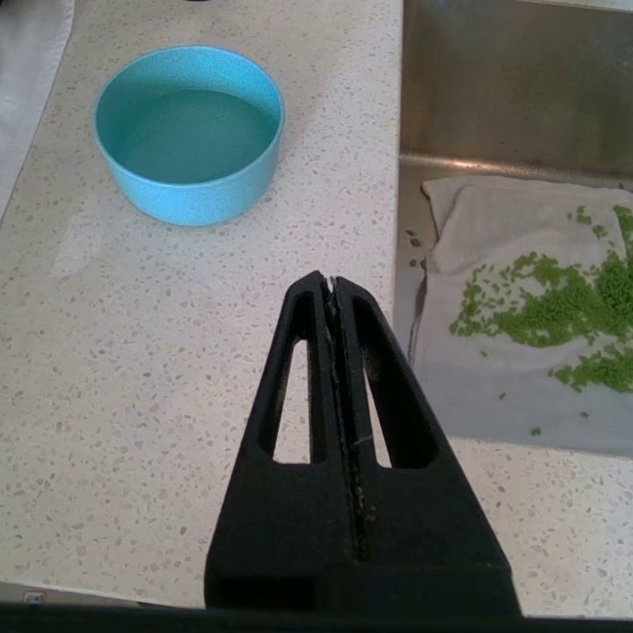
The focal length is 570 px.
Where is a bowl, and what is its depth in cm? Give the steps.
Position in the image: (189, 112)
Edges: (97, 135), (280, 135)
Apparent span = 280 - 97 = 183 px
Physical span ≈ 10.4 cm
Depth = focal length * physical span / apparent span = 570 * 10.4 / 183 = 32.4 cm
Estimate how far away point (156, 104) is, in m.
0.36
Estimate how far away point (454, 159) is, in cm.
59.1
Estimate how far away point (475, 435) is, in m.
0.47
